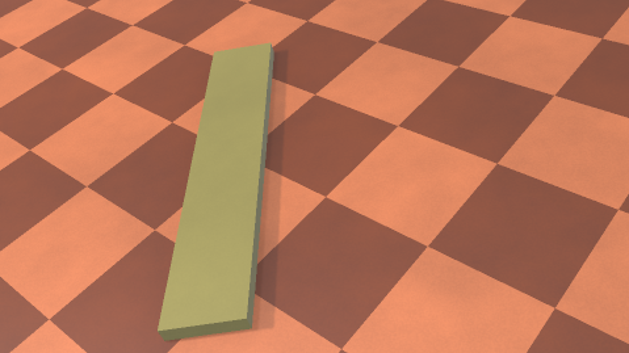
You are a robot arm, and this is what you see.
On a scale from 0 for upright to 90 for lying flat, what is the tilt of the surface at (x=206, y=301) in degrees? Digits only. 90
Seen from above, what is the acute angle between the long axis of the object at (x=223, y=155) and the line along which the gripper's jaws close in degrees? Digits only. 86
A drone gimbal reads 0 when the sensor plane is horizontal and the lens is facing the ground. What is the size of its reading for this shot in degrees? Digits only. 48
